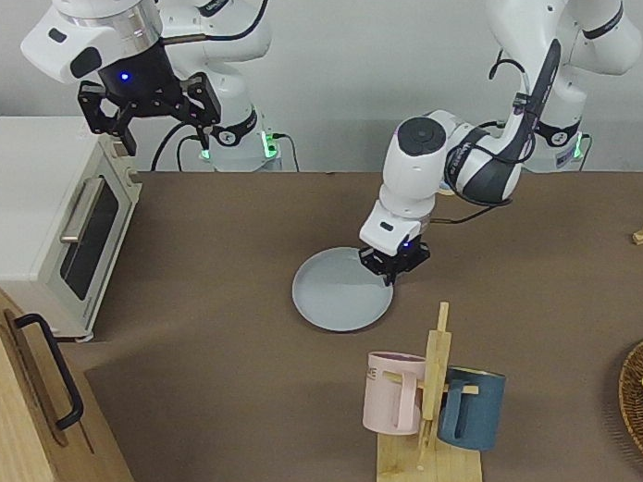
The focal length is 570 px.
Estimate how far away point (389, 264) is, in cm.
100.1
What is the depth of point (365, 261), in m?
0.985
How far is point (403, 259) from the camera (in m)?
0.997
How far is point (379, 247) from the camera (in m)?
0.869
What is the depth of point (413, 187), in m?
0.815
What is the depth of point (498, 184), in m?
0.837
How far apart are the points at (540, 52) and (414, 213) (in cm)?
29.1
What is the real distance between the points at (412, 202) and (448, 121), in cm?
13.3
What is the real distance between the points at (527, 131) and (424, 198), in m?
0.180
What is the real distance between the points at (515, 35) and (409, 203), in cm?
28.0
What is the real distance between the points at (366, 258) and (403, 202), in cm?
17.4
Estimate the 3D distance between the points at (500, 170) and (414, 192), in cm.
12.9
